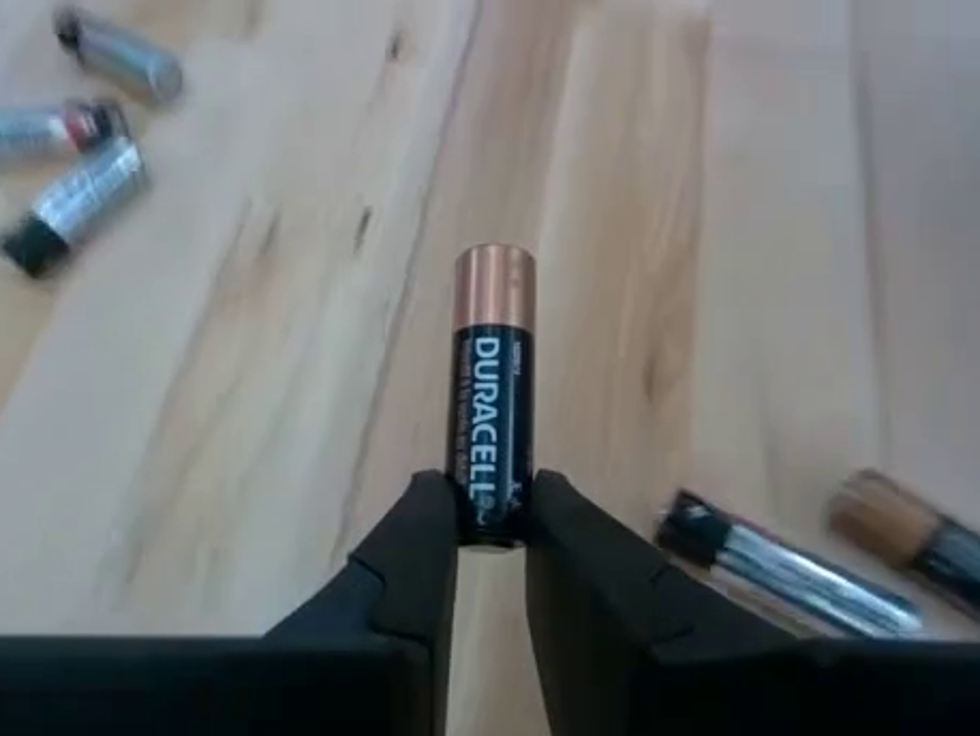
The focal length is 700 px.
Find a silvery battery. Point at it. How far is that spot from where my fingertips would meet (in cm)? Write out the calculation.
Where the fingertips would meet: pixel (490, 513), depth: about 11.0 cm
Silvery battery: pixel (103, 182), depth: about 20.6 cm
Forward = object depth - fingertip depth = 20.6 - 11.0 = 9.6 cm
Right of the fingertips: about -10.6 cm
Down from the fingertips: about -8.2 cm
Straight-line distance = sqrt(forward^2 + right^2 + down^2) = sqrt(9.6^2 + (-10.6)^2 + (-8.2)^2) = 16.5 cm
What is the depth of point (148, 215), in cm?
21.3
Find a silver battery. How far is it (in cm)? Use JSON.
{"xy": [112, 52], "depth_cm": 23.1}
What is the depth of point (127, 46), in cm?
23.0
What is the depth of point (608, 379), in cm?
17.6
